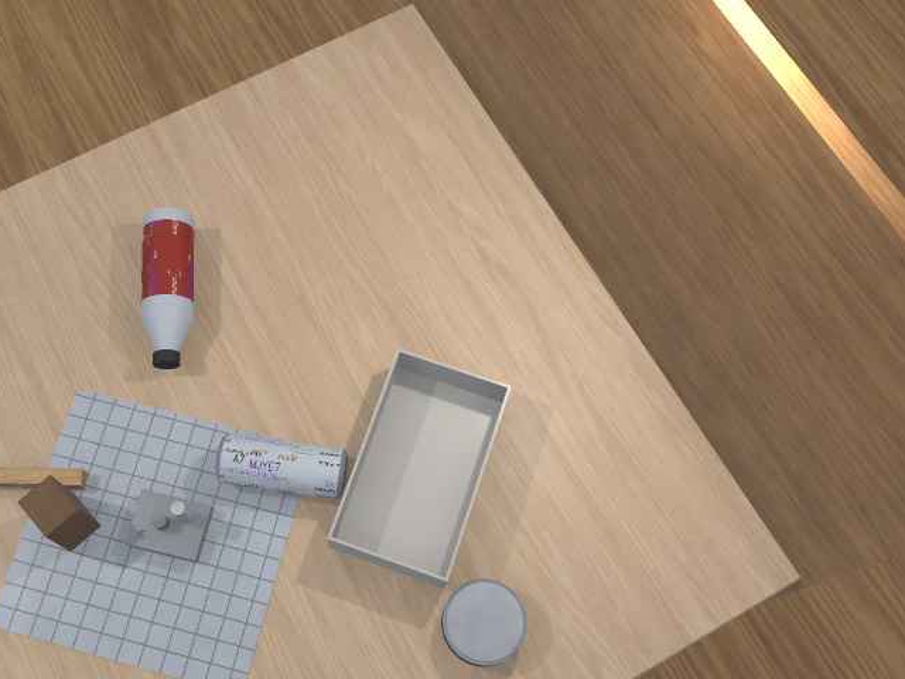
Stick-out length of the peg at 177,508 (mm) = 51
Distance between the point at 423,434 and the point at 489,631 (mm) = 223
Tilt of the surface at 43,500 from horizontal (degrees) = 0
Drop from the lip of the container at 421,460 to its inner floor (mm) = 54
